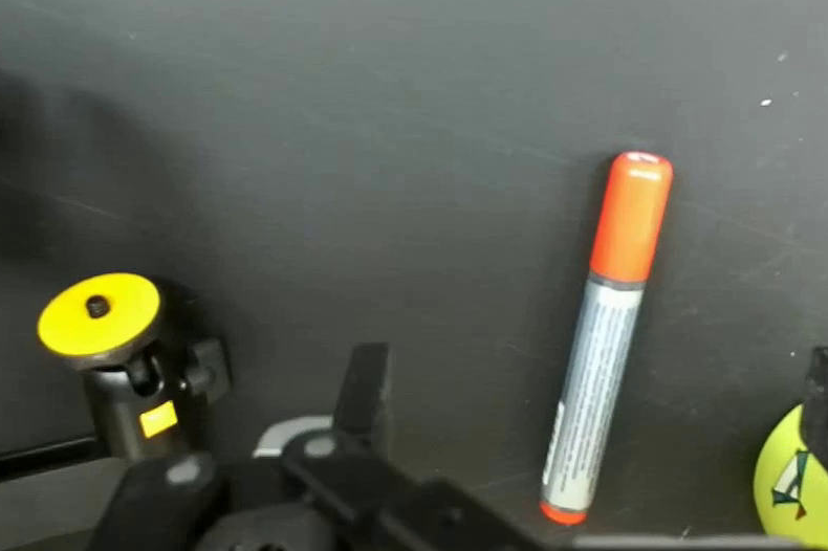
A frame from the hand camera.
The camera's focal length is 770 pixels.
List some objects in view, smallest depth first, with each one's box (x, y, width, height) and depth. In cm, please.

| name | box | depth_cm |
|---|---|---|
| yellow-green round object | [37, 272, 124, 94] | 22.3 |
| orange and white marker | [541, 152, 132, 373] | 22.4 |
| yellow and black tripod mount | [38, 272, 193, 188] | 24.0 |

